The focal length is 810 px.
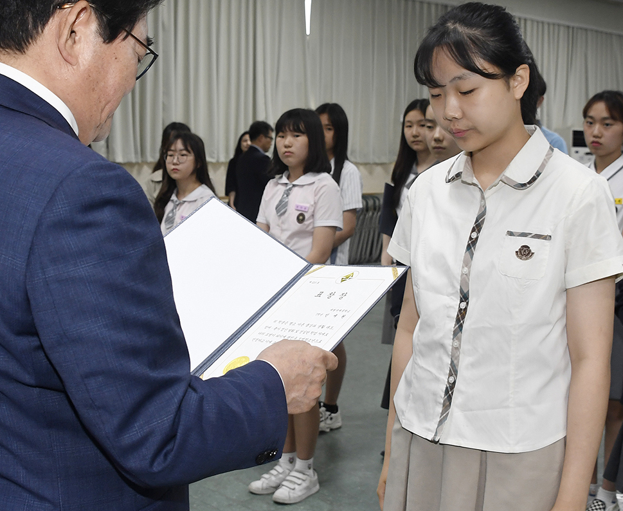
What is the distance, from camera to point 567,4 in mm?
11006

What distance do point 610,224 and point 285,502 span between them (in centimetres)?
213

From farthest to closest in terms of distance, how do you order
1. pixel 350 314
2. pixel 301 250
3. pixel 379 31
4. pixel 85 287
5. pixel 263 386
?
1. pixel 379 31
2. pixel 301 250
3. pixel 350 314
4. pixel 263 386
5. pixel 85 287

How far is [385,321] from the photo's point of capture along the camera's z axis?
3.80 meters

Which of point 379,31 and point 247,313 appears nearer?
point 247,313

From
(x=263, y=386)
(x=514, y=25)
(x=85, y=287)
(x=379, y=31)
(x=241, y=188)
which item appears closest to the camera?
(x=85, y=287)

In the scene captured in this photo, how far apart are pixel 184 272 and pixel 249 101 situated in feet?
23.0

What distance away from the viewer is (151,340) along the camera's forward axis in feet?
2.94

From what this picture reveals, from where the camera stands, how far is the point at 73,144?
926 mm

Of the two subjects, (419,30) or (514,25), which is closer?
(514,25)

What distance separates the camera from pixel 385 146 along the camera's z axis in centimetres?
945

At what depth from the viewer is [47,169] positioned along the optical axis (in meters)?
0.87

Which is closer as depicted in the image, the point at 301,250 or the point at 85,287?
the point at 85,287

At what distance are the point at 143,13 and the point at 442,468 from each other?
0.93 metres

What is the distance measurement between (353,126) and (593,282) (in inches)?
311

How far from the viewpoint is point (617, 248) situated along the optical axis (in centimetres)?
135

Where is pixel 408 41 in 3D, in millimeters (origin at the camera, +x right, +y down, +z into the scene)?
(1129, -2486, 9443)

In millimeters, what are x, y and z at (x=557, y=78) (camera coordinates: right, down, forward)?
(3296, -2371, 10868)

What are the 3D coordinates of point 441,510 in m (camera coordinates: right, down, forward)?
(0.23, 0.45, 1.46)

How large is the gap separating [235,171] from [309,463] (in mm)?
4202

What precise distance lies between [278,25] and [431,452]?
24.6ft

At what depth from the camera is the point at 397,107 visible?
9.44 metres

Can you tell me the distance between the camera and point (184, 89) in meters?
7.83
